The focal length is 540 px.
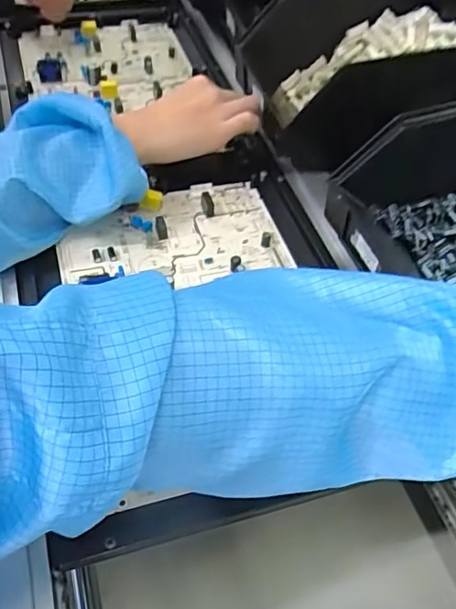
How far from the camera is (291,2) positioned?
0.541 metres

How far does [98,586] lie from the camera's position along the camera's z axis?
38.9 cm

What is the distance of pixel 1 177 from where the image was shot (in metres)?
0.408

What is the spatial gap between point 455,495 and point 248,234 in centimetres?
27.0

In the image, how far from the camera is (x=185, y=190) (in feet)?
1.721

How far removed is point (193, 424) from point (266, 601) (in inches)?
9.47

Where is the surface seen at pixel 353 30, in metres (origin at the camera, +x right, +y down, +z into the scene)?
(0.132, -0.288, 0.580)

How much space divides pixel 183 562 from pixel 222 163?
14.48 inches

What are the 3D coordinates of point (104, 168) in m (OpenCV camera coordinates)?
(-0.103, -0.113, 0.449)

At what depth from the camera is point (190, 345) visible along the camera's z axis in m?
0.233

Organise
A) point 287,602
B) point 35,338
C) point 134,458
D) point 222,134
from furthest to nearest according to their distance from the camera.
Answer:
1. point 222,134
2. point 287,602
3. point 134,458
4. point 35,338

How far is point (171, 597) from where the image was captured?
0.394m

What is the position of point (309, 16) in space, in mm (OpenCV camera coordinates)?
(81, -286, 546)

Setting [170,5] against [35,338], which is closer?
[35,338]

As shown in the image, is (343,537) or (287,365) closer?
(287,365)

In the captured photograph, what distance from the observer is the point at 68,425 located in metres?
0.188

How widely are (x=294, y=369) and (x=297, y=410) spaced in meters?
0.020

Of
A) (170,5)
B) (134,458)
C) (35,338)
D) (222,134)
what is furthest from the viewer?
(170,5)

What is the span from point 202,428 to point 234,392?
0.071ft

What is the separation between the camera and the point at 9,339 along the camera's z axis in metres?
0.177

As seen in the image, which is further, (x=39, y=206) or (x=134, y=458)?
(x=39, y=206)

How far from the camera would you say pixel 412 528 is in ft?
1.465

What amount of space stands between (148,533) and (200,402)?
0.133 meters
